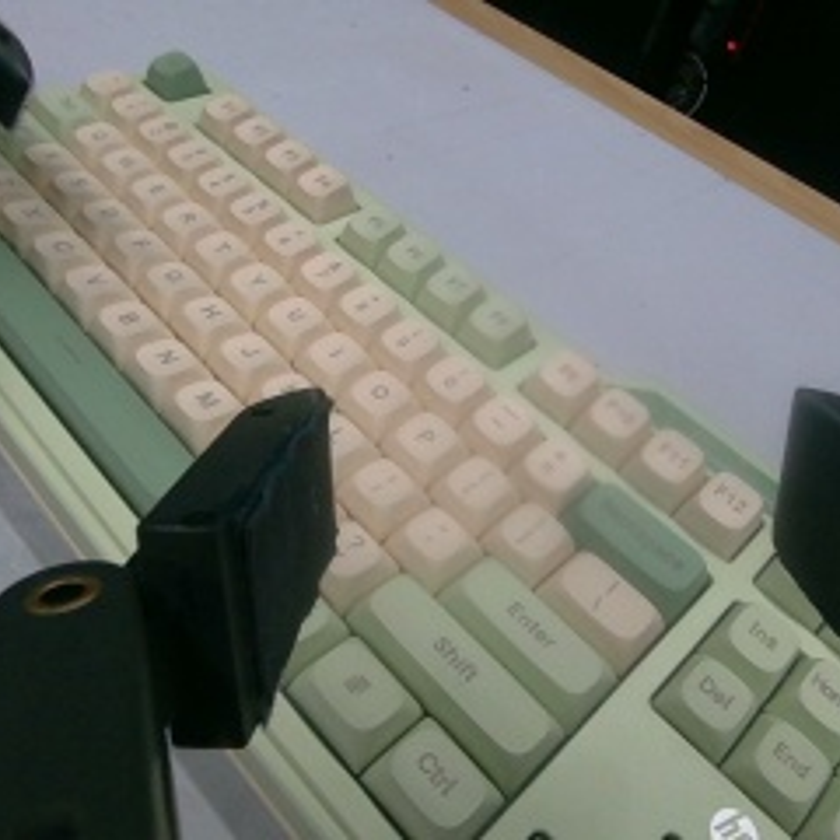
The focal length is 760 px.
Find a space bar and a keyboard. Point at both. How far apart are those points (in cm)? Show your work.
Space bar: pixel (138, 453), depth ≈ 18.0 cm
Keyboard: pixel (572, 673), depth ≈ 16.3 cm
Difference in the image plane ≈ 11.1 cm
Depth difference = 18.0 - 16.3 = 1.7 cm
Distance = sqrt(difference in the image plane^2 + depth difference^2) = sqrt(11.1^2 + 1.7^2) = 11.2 cm
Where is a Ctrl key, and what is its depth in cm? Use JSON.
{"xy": [428, 782], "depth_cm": 14.3}
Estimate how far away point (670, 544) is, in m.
0.19
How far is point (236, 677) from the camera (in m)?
0.07
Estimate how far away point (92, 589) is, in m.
0.07
